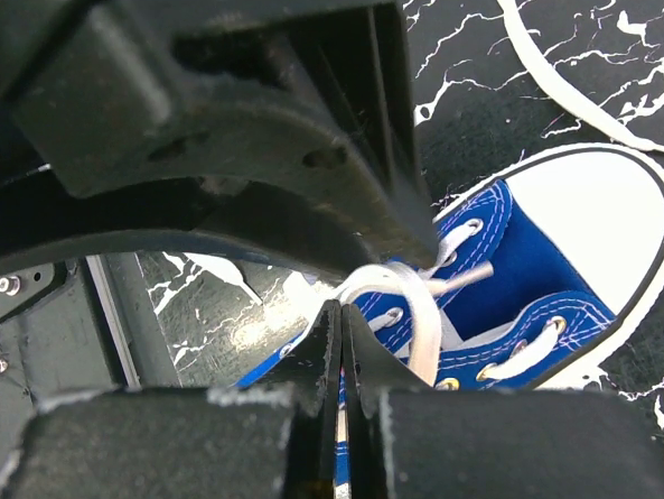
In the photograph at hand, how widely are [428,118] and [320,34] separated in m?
0.161

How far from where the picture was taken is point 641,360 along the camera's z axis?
185 mm

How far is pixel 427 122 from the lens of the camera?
23.8 centimetres

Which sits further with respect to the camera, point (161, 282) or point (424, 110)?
point (161, 282)

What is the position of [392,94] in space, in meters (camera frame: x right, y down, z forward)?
(0.017, -0.044, 0.125)

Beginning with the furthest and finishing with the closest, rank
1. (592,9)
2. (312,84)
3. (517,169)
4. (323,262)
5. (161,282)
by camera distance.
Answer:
(161,282) → (592,9) → (517,169) → (323,262) → (312,84)

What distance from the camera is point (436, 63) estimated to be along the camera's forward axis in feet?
0.798

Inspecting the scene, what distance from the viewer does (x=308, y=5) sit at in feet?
0.235

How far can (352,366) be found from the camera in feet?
0.296

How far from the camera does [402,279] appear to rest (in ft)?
0.477

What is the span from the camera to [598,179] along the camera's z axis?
16.8 cm

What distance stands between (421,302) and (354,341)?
42 millimetres

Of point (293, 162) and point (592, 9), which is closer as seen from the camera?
point (293, 162)

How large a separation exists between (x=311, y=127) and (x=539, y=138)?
0.187 meters

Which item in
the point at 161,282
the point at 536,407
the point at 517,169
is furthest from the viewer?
the point at 161,282

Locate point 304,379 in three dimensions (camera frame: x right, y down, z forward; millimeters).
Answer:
(-5, 25, 83)

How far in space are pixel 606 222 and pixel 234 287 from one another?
191 millimetres

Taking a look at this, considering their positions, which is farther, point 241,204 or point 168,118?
point 241,204

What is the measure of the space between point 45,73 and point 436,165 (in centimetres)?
20.6

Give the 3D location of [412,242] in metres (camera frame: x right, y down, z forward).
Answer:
(0.023, -0.002, 0.124)

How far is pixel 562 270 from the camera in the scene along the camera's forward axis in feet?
0.536

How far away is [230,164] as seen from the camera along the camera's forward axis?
0.068 metres

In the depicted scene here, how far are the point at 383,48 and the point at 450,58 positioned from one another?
14.3 cm
